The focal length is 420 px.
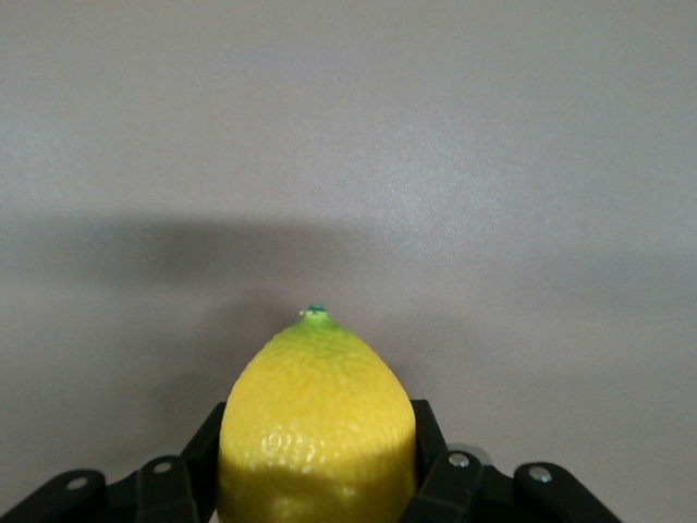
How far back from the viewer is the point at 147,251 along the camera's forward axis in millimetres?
192

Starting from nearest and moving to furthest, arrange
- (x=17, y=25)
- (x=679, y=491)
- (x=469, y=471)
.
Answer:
(x=469, y=471) < (x=17, y=25) < (x=679, y=491)

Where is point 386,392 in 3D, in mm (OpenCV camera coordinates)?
(10, 38, 124)

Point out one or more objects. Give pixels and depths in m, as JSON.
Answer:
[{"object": "small oval yellow lemon", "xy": [317, 426], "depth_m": 0.108}]

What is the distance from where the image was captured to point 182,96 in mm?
186

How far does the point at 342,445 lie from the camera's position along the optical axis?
107mm

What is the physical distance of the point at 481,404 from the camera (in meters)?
0.21

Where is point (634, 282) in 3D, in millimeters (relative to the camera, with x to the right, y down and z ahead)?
(140, 10, 207)

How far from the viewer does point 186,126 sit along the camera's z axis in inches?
7.39

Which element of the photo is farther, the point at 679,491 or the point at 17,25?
the point at 679,491

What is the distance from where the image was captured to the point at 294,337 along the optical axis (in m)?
0.14

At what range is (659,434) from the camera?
21.5cm

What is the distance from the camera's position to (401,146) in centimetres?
19.4

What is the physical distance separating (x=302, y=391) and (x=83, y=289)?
13.6 cm

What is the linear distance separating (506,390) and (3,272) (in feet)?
0.80

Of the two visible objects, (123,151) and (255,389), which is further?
(123,151)

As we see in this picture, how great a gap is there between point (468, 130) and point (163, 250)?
0.496 feet

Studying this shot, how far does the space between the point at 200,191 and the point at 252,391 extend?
0.349ft
